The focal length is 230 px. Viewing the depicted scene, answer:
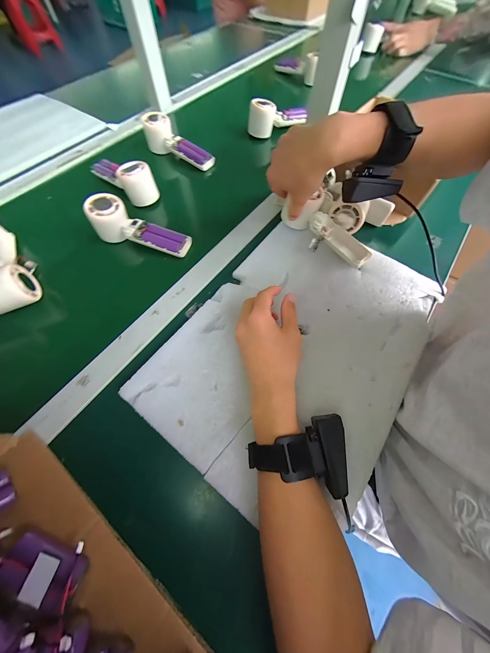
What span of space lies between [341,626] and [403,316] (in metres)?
0.32

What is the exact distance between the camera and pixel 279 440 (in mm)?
205

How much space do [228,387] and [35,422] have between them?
23.0 centimetres

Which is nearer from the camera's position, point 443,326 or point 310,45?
point 443,326

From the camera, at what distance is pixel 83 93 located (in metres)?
0.76

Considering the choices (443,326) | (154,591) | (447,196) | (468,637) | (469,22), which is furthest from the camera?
(469,22)

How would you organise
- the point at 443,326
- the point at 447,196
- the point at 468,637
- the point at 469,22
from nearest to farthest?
the point at 468,637
the point at 443,326
the point at 447,196
the point at 469,22

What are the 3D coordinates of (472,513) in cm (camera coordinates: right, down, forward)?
(16.2, 13.3, 16.2)

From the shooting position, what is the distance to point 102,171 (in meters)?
0.46

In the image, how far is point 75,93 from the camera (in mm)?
752

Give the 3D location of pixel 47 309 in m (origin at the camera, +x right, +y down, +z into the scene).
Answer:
(-0.310, -0.026, 0.357)

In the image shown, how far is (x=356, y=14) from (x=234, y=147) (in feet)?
1.00

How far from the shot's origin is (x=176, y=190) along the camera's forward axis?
58.0cm

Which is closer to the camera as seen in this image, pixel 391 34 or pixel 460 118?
pixel 460 118

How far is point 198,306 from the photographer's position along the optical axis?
0.34 meters

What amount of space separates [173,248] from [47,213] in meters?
0.27

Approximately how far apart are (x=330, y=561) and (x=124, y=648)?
0.590ft

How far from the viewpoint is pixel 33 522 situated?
0.23 meters

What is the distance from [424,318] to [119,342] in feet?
1.41

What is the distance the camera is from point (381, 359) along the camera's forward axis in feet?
0.97

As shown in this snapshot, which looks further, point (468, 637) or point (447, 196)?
point (447, 196)

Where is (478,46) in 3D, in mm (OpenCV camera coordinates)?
(900, -1083, 879)

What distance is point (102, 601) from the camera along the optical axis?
202 millimetres
